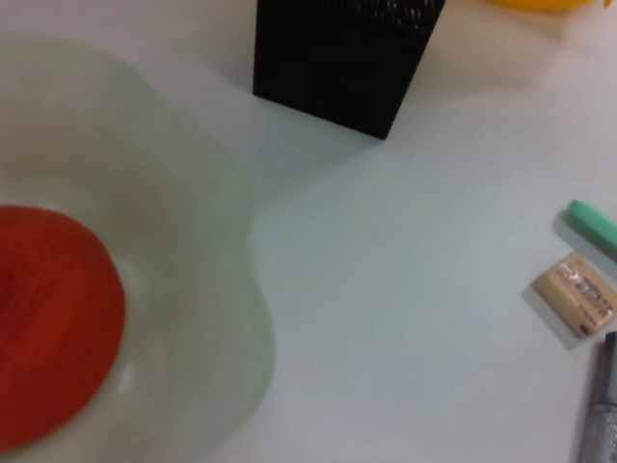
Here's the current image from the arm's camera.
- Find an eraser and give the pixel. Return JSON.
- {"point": [577, 294]}
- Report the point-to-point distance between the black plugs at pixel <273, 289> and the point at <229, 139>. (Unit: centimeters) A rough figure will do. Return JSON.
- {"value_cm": null}
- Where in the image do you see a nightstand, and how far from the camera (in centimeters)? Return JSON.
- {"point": null, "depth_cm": null}
